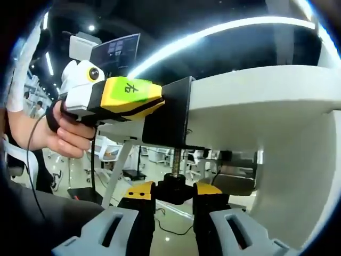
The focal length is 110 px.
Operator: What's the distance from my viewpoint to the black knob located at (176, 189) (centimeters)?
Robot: 8.9 centimeters.
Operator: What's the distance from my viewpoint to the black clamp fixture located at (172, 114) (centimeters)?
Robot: 8.3 centimeters.
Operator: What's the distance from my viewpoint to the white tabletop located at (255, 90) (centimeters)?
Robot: 4.7 centimeters.
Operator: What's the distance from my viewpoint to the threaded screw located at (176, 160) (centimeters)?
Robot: 10.0 centimeters.
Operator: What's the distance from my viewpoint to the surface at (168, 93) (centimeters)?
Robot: 8.8 centimeters.
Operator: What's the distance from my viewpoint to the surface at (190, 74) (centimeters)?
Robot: 321.5 centimeters.
